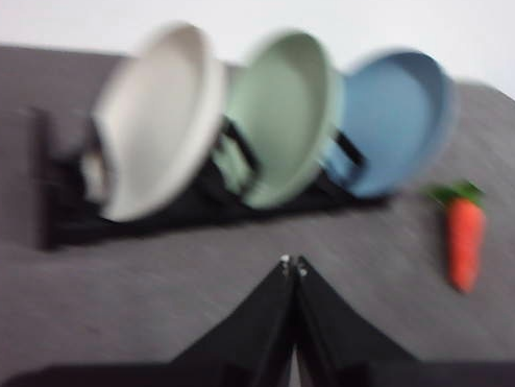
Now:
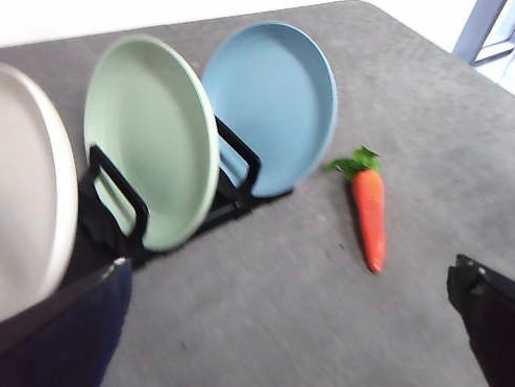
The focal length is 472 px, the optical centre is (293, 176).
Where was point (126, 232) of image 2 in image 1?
[234, 192]
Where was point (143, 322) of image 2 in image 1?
[231, 264]
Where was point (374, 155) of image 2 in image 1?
[478, 192]
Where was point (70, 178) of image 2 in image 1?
[212, 109]
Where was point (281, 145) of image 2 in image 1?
[386, 153]
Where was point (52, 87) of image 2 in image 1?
hidden
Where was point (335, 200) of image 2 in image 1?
[427, 224]
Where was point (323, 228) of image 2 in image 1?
[411, 243]
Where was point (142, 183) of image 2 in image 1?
[257, 154]
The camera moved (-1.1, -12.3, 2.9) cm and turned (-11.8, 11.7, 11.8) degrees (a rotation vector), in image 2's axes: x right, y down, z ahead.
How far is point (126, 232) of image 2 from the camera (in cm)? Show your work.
In image 1: (234, 192)
Lens distortion: small
With the camera's turn undone = (234, 192) rotated by (11.8, -11.7, -11.8) degrees = (126, 116)
Shift in y = 116 − 232 = -116 px
Pixels from centre = 116 − 176 = -60 px
Depth = (focal length × move down − pixels from centre × move ahead) / shift = (472 × (-12.3) − (-60) × 2.9) / (-116) = (-5805.6 − (-174)) / (-116) = -5631.6 / (-116) = 48.5 cm
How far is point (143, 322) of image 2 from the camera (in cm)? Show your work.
In image 1: (231, 264)
Lens distortion: small
With the camera's turn undone = (231, 264) rotated by (11.8, -11.7, -11.8) degrees = (142, 189)
Shift in y = 189 − 322 = -133 px
Pixels from centre = 189 − 176 = 13 px
Depth = (focal length × move down − pixels from centre × move ahead) / shift = (472 × (-12.3) − 13 × 2.9) / (-133) = (-5805.6 − 37.7) / (-133) = -5843.3 / (-133) = 43.9 cm
